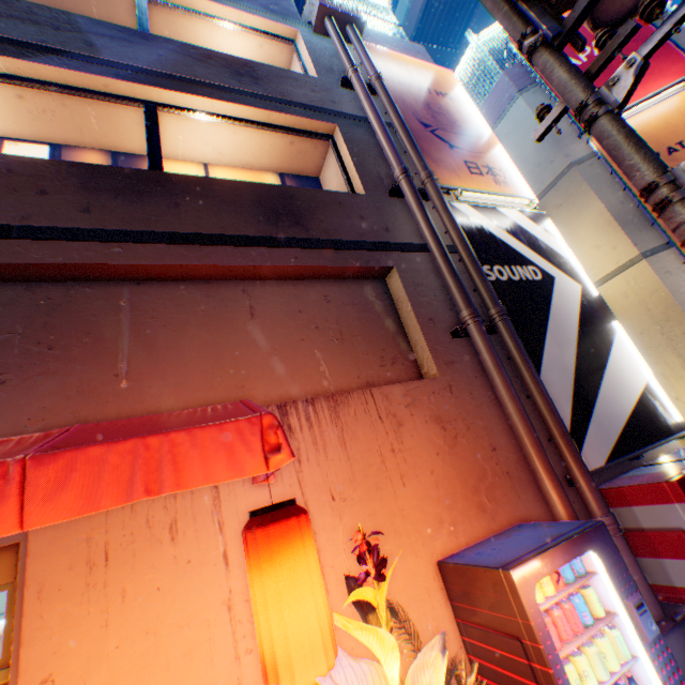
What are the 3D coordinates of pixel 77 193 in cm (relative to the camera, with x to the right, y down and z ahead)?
(-272, -153, 352)

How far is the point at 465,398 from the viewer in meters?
4.06

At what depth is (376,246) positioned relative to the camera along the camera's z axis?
4.75 meters

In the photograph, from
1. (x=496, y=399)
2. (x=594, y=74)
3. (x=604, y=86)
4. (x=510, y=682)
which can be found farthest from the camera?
(x=496, y=399)

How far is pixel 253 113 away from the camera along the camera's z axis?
5.30m

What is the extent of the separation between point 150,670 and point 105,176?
4403mm

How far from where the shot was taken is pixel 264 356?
3.71m

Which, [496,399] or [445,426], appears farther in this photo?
[496,399]

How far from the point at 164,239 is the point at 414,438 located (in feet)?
11.1

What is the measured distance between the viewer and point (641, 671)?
97.5 inches

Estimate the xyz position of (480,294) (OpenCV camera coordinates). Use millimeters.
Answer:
(1873, -649, 4664)

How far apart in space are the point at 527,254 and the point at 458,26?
72.7ft

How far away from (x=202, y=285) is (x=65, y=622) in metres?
2.94

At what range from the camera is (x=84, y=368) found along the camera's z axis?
305 cm

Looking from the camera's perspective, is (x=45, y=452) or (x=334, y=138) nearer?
(x=45, y=452)

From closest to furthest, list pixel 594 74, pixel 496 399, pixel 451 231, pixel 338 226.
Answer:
pixel 594 74 → pixel 496 399 → pixel 338 226 → pixel 451 231

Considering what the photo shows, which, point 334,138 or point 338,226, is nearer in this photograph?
point 338,226

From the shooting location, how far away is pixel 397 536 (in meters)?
3.05

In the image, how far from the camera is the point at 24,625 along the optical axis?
6.74ft

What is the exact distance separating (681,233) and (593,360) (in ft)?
10.2

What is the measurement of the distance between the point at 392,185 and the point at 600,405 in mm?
4291

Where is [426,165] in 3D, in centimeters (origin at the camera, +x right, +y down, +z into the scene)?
(136, -286, 554)

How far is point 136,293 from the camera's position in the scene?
354 centimetres
